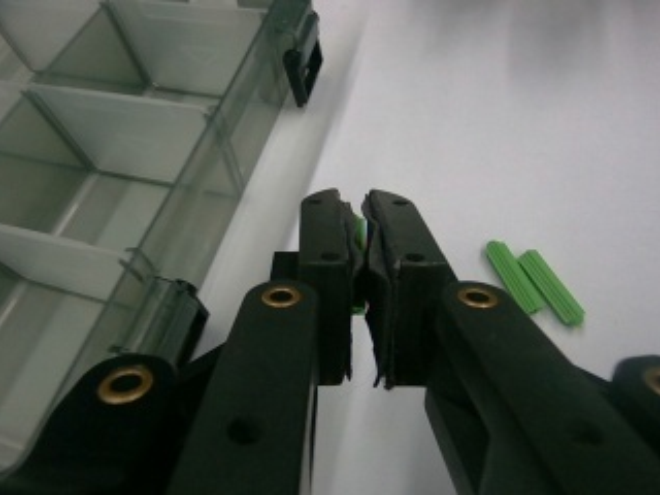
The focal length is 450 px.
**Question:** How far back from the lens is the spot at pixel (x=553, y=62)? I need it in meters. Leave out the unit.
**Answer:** 0.188

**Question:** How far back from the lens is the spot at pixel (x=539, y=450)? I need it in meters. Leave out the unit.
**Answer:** 0.048

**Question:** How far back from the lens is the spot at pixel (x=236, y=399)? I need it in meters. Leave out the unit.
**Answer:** 0.055

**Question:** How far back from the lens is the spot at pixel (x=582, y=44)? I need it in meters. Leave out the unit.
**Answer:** 0.193

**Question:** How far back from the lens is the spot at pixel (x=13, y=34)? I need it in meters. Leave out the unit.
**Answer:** 0.187

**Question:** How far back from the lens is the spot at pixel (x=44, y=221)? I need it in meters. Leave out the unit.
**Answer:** 0.153

